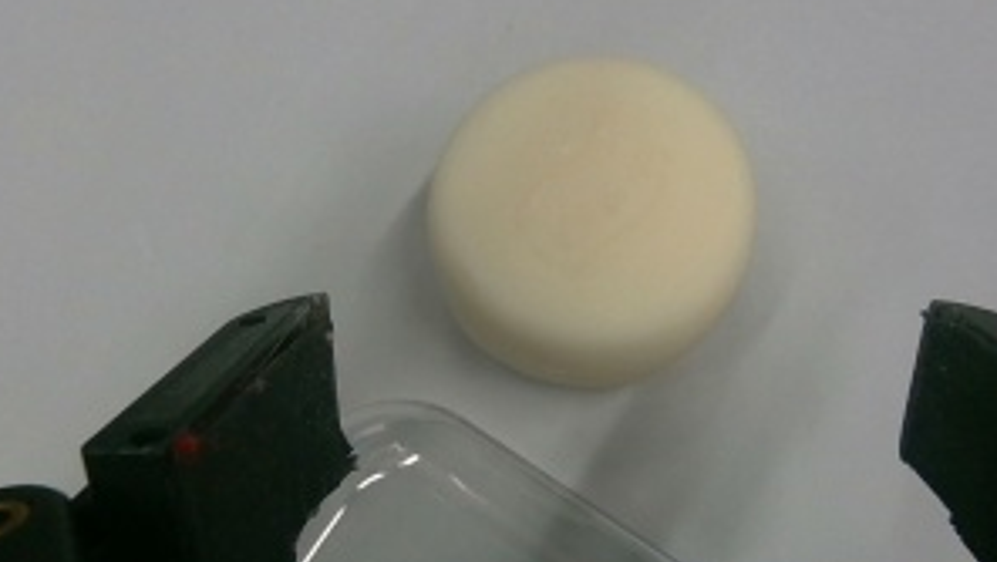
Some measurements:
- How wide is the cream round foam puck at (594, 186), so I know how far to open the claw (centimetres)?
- Maybe 6.2 cm.
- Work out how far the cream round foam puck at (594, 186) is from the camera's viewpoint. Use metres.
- The depth is 0.140 m.
